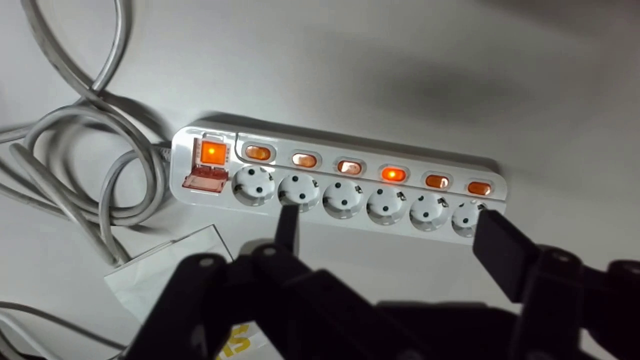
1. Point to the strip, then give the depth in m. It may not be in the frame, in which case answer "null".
(325, 174), 0.336 m
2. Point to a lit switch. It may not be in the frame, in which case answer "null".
(393, 174)
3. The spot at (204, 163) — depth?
Roughly 0.333 m from the viewpoint.
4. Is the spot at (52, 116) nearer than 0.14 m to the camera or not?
no
